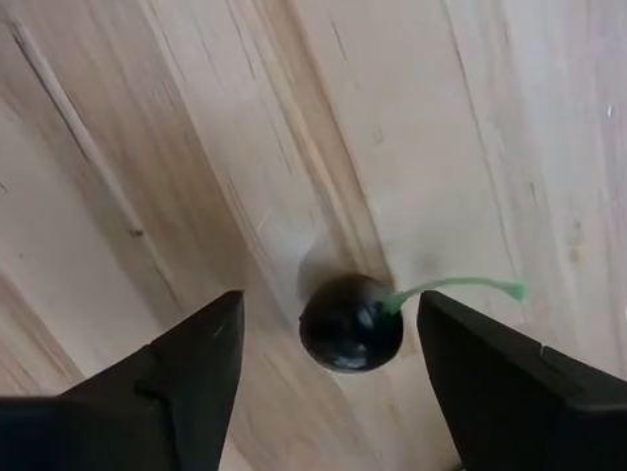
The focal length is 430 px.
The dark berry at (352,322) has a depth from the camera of 10 cm.
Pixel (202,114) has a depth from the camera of 10 cm.
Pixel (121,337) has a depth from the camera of 12 cm.
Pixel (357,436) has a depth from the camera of 14 cm.
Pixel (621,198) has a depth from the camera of 10 cm.
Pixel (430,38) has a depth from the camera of 9 cm.
